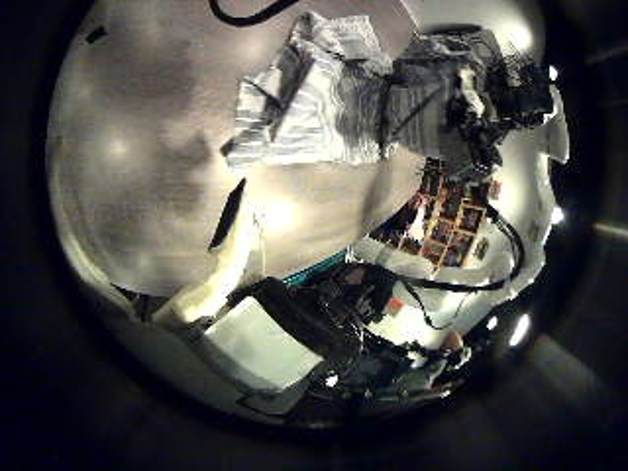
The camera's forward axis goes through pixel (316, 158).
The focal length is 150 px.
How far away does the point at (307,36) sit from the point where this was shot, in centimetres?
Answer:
about 20.1 centimetres
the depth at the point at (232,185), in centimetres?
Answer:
about 18.1 centimetres
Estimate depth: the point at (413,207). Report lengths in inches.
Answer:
about 60.9 inches
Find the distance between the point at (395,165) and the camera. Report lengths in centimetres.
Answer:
about 49.7 centimetres
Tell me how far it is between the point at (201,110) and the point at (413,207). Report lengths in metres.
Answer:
about 2.023 metres
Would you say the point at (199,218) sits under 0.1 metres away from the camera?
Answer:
no
